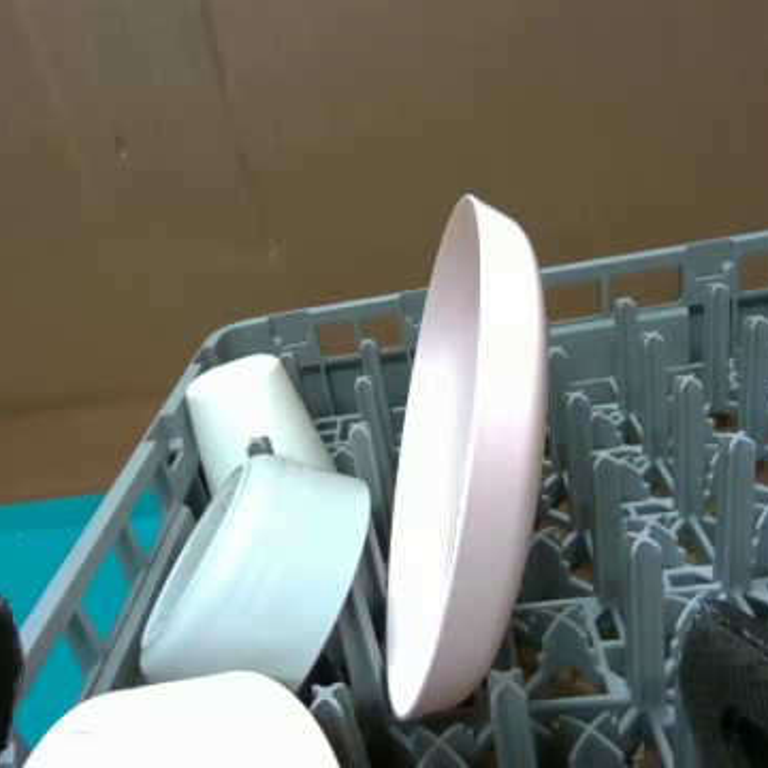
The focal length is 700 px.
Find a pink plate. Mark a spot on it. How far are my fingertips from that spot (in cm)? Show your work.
Where the fingertips would meet: at (346, 635), depth: about 9.5 cm
Pink plate: at (478, 391), depth: about 17.4 cm
Forward = object depth - fingertip depth = 17.4 - 9.5 = 7.9 cm
Right of the fingertips: about 3.3 cm
Down from the fingertips: about -3.2 cm
Total distance = sqrt(forward^2 + right^2 + down^2) = sqrt(7.9^2 + 3.3^2 + (-3.2)^2) = 9.1 cm
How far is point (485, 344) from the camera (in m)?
0.176
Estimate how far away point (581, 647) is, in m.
0.285
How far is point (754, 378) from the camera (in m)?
0.374
